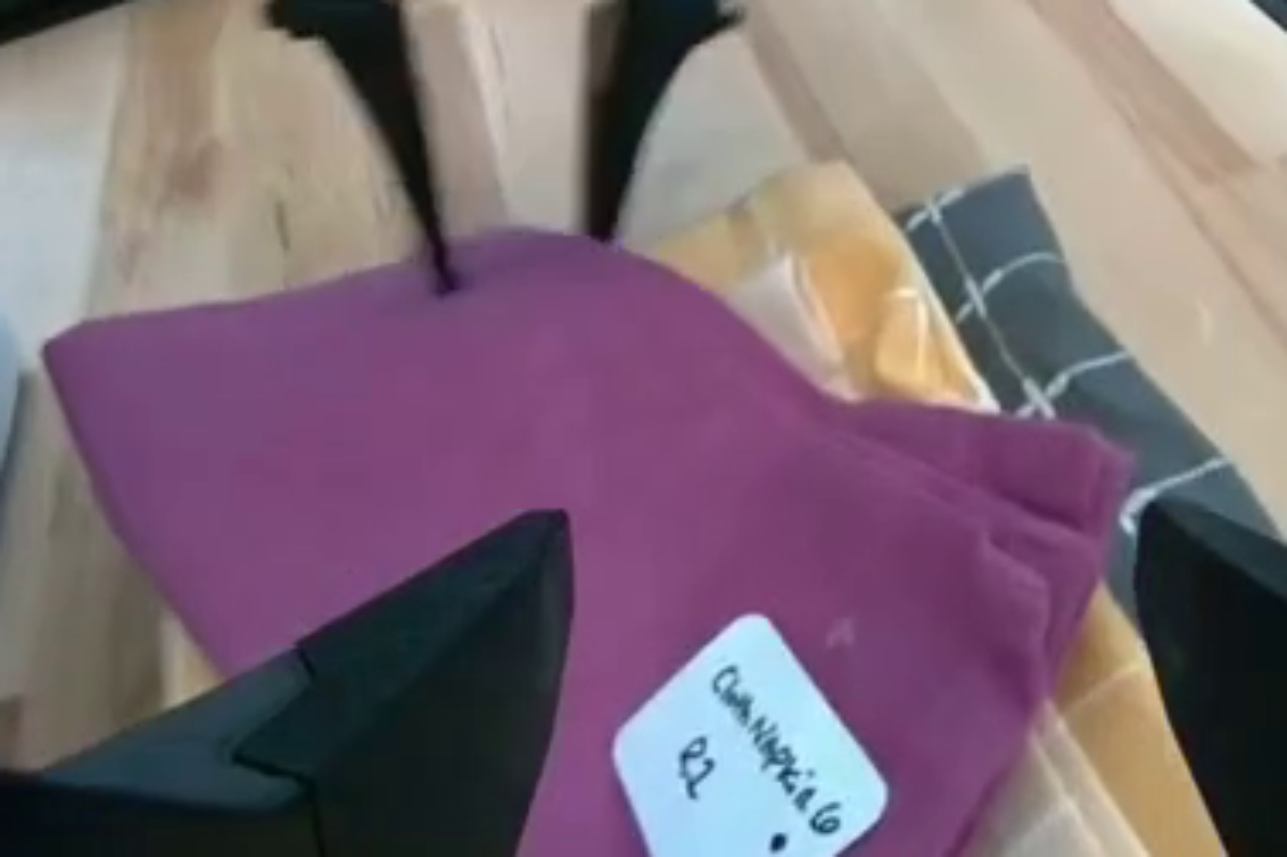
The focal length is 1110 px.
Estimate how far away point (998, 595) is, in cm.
19.9
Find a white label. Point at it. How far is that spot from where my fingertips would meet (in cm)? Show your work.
Where the fingertips would meet: pixel (866, 563), depth ≈ 11.0 cm
White label: pixel (752, 766), depth ≈ 19.6 cm
Ahead = object depth − fingertip depth = 19.6 − 11.0 = 8.6 cm
Right of the fingertips ≈ -1.2 cm
Down from the fingertips ≈ 5.1 cm
Total distance = √(ahead² + right² + down²) = √(8.6² + (-1.2)² + 5.1²) = 10.1 cm
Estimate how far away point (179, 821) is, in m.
0.046
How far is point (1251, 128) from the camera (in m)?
0.297
